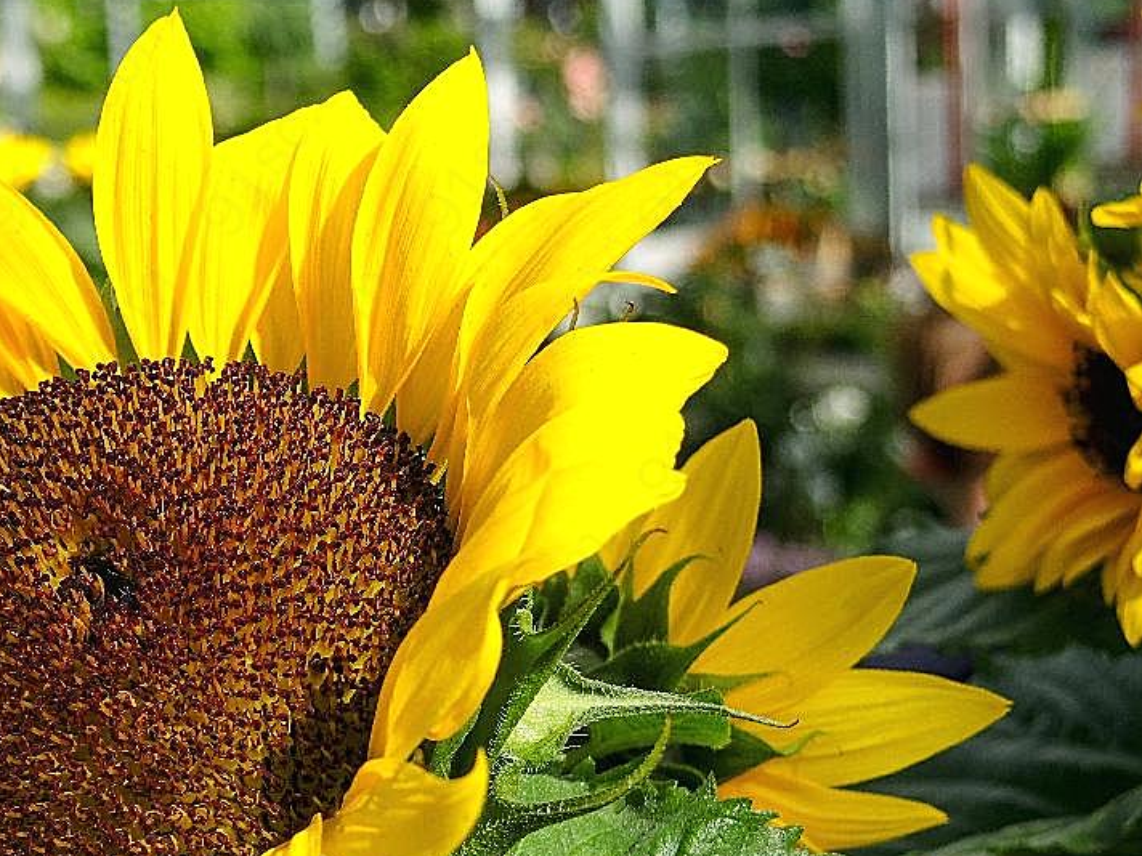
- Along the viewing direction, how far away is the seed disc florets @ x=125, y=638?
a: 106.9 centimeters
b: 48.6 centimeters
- b
